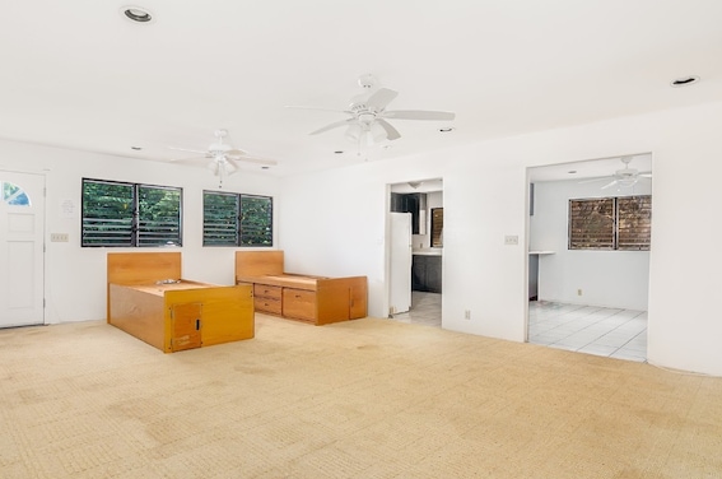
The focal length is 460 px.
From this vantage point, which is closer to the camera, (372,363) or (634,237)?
(372,363)

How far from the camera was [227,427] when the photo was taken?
2981 mm

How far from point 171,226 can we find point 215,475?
218 inches

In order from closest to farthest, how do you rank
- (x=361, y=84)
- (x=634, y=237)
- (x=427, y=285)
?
(x=361, y=84)
(x=634, y=237)
(x=427, y=285)

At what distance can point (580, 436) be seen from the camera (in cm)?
296

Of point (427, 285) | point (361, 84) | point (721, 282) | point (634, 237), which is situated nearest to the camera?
point (361, 84)

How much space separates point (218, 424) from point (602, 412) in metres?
2.72

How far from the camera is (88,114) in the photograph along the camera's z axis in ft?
14.8

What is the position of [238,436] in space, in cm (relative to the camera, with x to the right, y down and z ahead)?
(-78, 125, 286)

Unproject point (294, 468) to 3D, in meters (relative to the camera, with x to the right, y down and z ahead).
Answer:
(-0.37, 1.27, 2.51)

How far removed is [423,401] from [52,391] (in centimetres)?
292

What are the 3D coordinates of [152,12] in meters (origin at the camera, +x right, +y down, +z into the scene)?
(-1.21, -1.31, 2.63)

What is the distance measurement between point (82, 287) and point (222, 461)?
491cm

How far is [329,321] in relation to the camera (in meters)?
6.46

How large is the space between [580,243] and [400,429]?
6.87 m

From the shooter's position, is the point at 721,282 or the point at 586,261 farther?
the point at 586,261

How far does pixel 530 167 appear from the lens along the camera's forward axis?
18.0 ft

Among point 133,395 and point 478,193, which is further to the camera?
point 478,193

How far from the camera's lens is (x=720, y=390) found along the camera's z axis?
3853 millimetres

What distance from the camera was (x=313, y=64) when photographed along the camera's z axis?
332 centimetres

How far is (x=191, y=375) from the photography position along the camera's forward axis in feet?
13.1

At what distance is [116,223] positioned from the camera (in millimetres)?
6653

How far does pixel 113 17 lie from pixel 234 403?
2.68 meters
